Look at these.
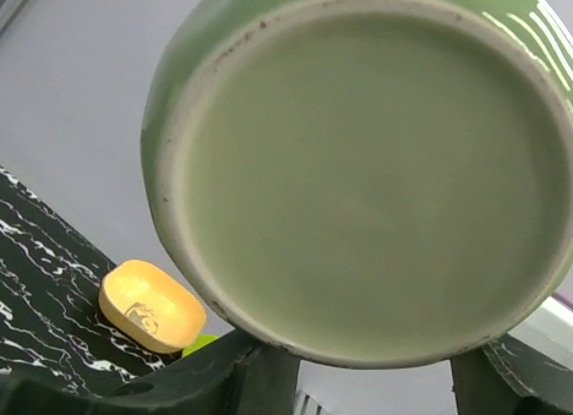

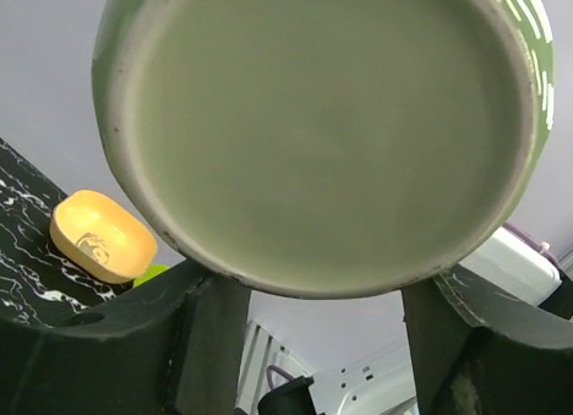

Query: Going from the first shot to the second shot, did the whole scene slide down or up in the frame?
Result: up
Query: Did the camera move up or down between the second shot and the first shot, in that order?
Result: up
